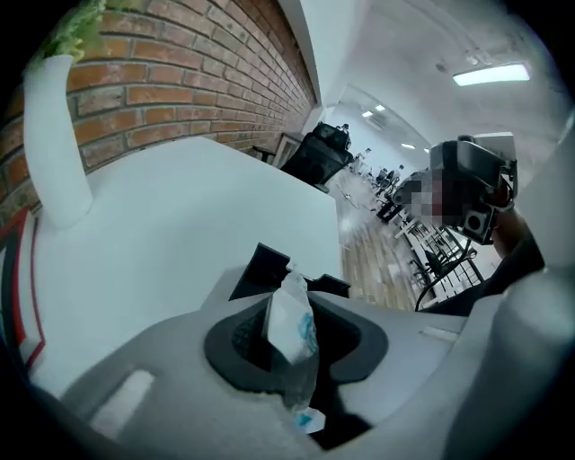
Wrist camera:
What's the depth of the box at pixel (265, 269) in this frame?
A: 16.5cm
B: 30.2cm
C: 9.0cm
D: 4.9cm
A: 16.5cm

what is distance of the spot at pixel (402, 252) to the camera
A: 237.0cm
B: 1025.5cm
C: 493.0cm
A: 237.0cm

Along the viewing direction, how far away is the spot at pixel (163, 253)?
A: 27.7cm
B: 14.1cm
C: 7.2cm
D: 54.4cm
B: 14.1cm

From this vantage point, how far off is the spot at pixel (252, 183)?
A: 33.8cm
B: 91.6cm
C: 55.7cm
A: 33.8cm

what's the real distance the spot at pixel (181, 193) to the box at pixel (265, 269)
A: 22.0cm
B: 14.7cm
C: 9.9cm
A: 22.0cm

